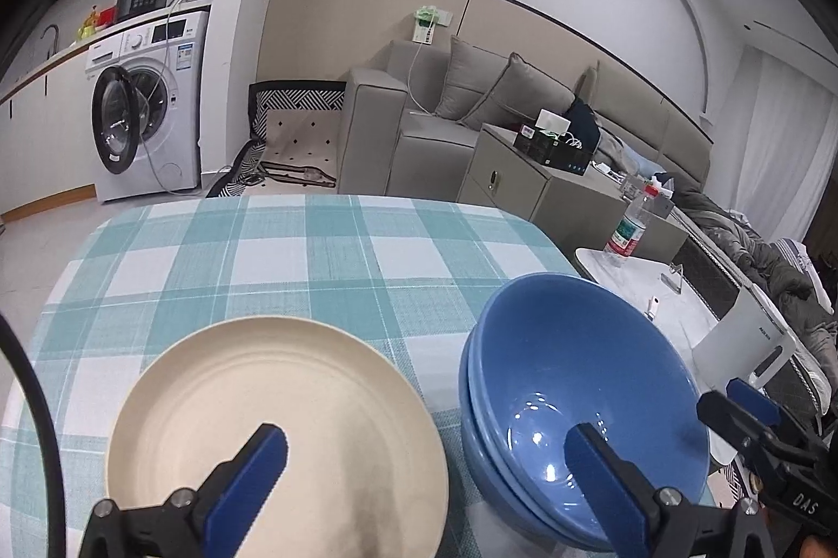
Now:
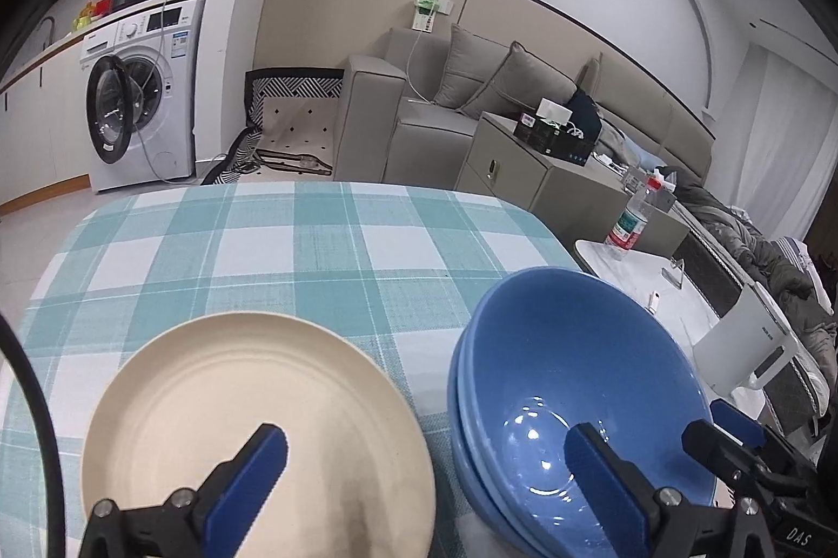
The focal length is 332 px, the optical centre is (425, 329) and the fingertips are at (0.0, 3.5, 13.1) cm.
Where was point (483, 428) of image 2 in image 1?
[495, 420]
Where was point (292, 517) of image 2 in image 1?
[307, 510]
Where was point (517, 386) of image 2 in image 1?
[521, 383]
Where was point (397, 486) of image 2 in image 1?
[411, 478]
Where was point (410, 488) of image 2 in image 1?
[423, 480]
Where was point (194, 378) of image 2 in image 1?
[214, 379]
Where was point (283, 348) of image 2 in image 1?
[301, 349]
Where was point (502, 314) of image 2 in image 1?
[506, 317]
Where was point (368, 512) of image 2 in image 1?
[382, 503]
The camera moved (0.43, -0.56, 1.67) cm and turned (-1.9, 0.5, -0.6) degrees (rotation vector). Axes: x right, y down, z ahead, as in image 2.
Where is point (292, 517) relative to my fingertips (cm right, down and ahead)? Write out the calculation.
Match in image 1: (307, 510)
Lens distortion: too large to triangulate
Depth ≈ 14.5 cm
Right of the camera ≈ -7.1 cm
Down from the camera ≈ 10.0 cm
From the fingertips = (right, down, depth) − fingertips = (-7.1, 10.0, 14.5) − (0.0, 3.5, 13.1) = (-7.1, 6.5, 1.4) cm
Is that point where the fingertips would close? no
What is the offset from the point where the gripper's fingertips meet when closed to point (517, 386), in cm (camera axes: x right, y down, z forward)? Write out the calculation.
Match in image 1: (521, 383)
Lens distortion: small
Without the rotation = (521, 383) rotated by (1.9, -0.5, 0.6) degrees = (517, 373)
Disparity in y = 373 − 386 = -13 px
Pixels from centre = 373 − 329 = 44 px
Depth = (focal length × move down − pixels from centre × move ahead) / disparity = (332 × (-0.56) − 44 × 1.67) / (-13) = (-185.92 − 73.48) / (-13) = -259.4 / (-13) = 20.0 cm
Right of the camera ≈ 5.8 cm
Down from the camera ≈ 3.6 cm
From the fingertips = (right, down, depth) − fingertips = (5.8, 3.6, 20.0) − (0.0, 3.5, 13.1) = (5.8, 0.1, 6.9) cm
Is that point where the fingertips would close? no
